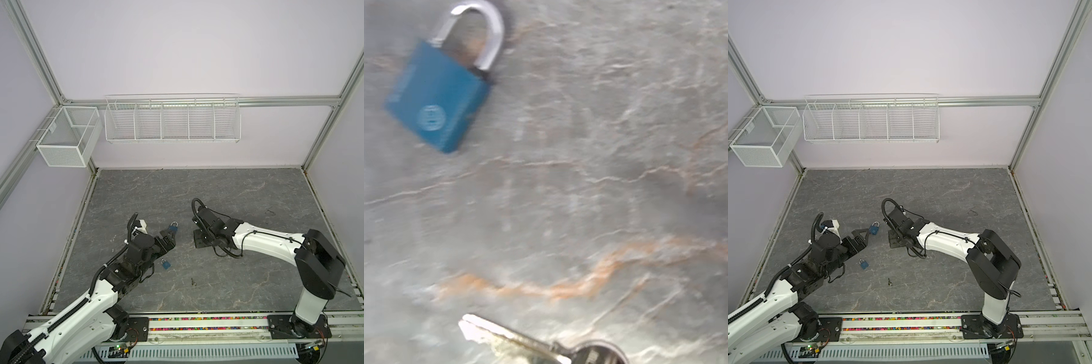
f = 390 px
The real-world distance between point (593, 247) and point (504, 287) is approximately 0.044 meters.
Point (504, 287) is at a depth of 0.176 meters.
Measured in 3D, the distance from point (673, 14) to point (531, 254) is 0.113 meters.
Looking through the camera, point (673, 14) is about 0.157 meters away.
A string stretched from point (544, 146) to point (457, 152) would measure 0.043 meters.
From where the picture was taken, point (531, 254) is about 0.172 meters away.
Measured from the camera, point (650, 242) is 0.153 meters away.
